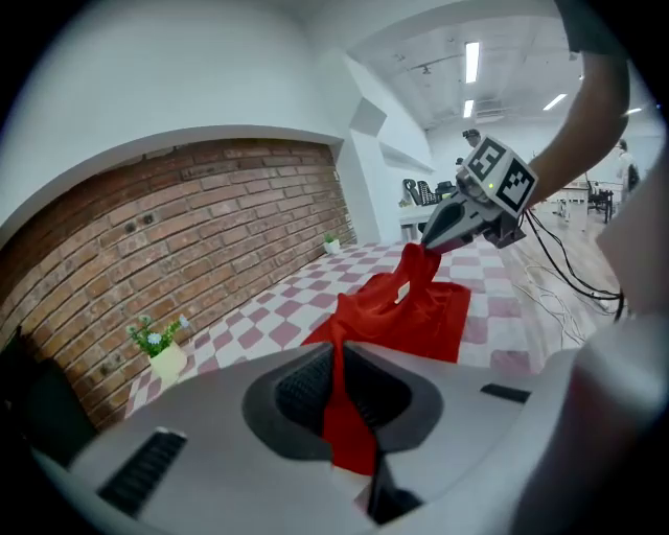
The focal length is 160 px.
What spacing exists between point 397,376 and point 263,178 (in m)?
0.827

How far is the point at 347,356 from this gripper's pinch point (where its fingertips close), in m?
0.014

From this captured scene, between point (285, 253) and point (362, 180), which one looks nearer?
point (285, 253)

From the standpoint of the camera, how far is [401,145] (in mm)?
1685

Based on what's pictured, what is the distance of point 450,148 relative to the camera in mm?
3697

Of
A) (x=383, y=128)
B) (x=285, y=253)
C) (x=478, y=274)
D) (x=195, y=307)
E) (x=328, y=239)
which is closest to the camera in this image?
(x=478, y=274)

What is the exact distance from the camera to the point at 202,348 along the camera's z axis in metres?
0.366

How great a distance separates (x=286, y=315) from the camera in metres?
0.433

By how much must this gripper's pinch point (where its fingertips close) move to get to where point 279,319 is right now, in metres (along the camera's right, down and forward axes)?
(-0.164, 0.095, 0.313)

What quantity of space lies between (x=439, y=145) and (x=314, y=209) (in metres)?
5.881

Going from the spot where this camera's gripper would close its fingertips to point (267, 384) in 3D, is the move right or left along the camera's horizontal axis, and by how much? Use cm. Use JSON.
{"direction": "left", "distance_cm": 3.7}

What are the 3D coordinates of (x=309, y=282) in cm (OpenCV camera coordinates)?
(-9.6, 6.1, 60.6)

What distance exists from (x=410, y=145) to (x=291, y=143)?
2335mm

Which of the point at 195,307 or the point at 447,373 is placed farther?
the point at 195,307

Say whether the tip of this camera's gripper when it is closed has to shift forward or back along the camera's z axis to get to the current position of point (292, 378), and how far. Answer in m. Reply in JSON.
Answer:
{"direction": "back", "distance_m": 0.045}

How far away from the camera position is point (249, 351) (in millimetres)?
323

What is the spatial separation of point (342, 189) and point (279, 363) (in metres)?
1.154

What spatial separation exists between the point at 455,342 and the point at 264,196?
810mm

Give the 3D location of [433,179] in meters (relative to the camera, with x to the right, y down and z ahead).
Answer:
(3.204, -2.863, 4.278)

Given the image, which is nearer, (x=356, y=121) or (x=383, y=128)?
(x=356, y=121)

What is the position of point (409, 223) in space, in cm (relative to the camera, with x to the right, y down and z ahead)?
(68.0, -40.2, 134.2)

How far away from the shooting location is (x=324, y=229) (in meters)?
0.937

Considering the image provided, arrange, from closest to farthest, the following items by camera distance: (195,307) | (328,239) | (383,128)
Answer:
(195,307) → (328,239) → (383,128)

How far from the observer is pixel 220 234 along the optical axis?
526mm

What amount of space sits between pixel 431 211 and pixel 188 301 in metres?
1.736

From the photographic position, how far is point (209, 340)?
40.1cm

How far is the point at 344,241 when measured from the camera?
1075 mm
